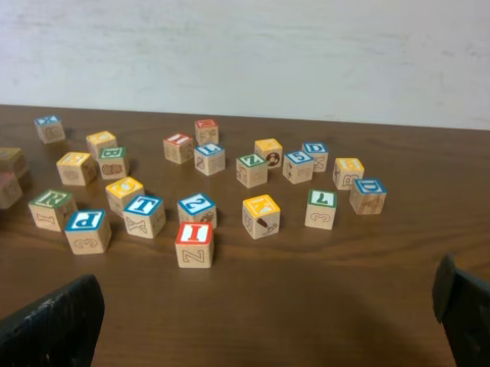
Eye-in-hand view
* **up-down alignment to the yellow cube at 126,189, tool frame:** down 8.2 cm
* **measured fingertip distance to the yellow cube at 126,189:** 29.9 cm
